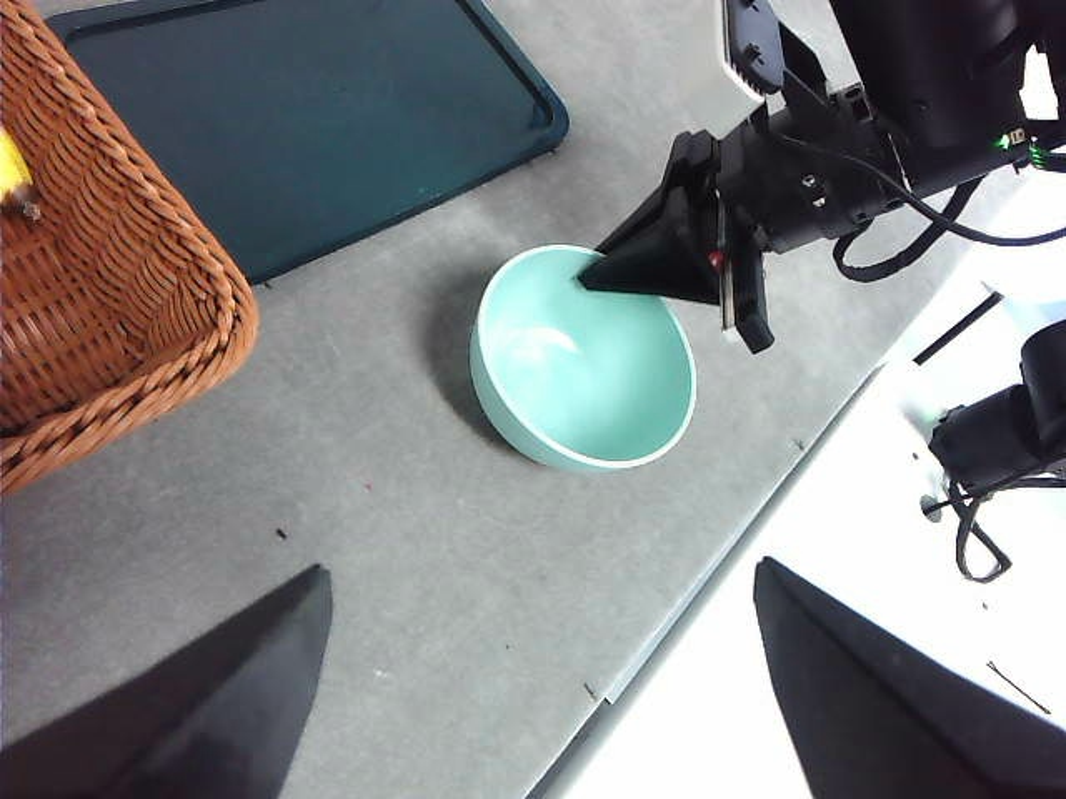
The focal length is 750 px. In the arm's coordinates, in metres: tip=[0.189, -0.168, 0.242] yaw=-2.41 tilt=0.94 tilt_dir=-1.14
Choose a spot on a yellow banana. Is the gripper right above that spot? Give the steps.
Yellow banana: at (20, 198)
Where the gripper would land: (335, 736)
Error right in the picture ~ -0.152 m
Error up in the picture ~ 0.175 m
Picture right, in the arm's axes = (cos(yaw), sin(yaw)) = (cos(-2.41), sin(-2.41)) = (-0.744, -0.668)
Picture up, in the arm's axes = (-sin(yaw), cos(yaw)) = (0.668, -0.744)
Move = error right * picture right + error up * picture up = -0.152 * (-0.744, -0.668) + 0.175 * (0.668, -0.744) = (0.230, -0.029) m
Target = tip + move = (0.189, -0.168) + (0.230, -0.029) = (0.419, -0.197) m
Distance to move = sqrt(0.230**2 + (-0.029)**2) = 0.232 m
Lined up (within 0.02 m)? 0.232 >= 0.02, so no
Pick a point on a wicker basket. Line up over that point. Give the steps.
Wicker basket: at (130, 315)
Where the gripper would land: (335, 736)
Error right in the picture ~ -0.110 m
Error up in the picture ~ 0.153 m
Picture right, in the arm's axes = (cos(yaw), sin(yaw)) = (cos(-2.41), sin(-2.41)) = (-0.744, -0.668)
Picture up, in the arm's axes = (-sin(yaw), cos(yaw)) = (0.668, -0.744)
Move = error right * picture right + error up * picture up = -0.110 * (-0.744, -0.668) + 0.153 * (0.668, -0.744) = (0.184, -0.040) m
Target = tip + move = (0.189, -0.168) + (0.184, -0.040) = (0.373, -0.208) m
Distance to move = sqrt(0.184**2 + (-0.040)**2) = 0.188 m
Lined up to begin with (within 0.02 m)? 0.188 >= 0.02, so no
